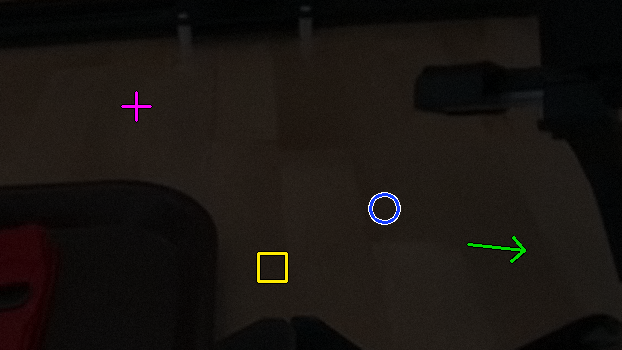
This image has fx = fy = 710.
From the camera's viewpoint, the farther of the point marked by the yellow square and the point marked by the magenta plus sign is the point marked by the magenta plus sign.
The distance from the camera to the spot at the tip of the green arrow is 16.2 inches.
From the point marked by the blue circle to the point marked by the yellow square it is 3.3 inches.
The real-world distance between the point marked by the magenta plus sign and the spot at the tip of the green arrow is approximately 12.1 inches.
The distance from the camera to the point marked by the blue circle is 17.4 inches.
